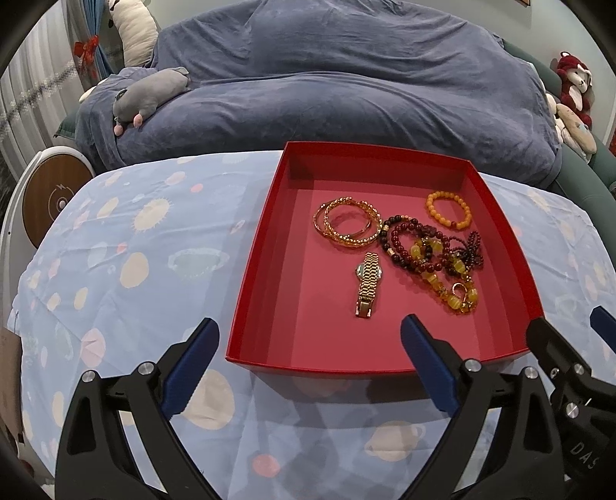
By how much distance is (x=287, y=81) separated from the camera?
74.9cm

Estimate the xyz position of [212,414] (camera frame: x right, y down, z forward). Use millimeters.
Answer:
(-72, 124, 137)

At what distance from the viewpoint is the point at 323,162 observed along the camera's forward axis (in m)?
0.274

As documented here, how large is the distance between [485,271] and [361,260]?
0.140 metres

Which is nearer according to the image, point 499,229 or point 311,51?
point 499,229

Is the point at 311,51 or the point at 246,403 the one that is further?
the point at 311,51

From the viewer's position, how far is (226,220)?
0.840 ft

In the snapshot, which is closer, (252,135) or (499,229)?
(499,229)

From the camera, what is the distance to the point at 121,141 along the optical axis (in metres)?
0.694

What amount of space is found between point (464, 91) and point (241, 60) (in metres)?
1.068

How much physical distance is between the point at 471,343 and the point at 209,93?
1.112 meters

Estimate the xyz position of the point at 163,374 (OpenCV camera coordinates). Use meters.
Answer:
(-0.048, 0.041, 0.060)

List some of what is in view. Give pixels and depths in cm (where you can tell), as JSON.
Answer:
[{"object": "shallow red tray", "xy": [254, 262], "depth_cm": 17.0}, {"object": "gold watch", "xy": [369, 283], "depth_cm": 19.1}, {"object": "orange bead bracelet", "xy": [449, 210]}, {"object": "yellow bead string", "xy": [454, 289]}]

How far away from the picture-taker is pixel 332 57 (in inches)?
30.85

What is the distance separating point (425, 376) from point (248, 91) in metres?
0.965

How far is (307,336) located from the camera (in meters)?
0.176

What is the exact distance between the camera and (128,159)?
2.385ft

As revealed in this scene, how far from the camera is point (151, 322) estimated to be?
0.182m
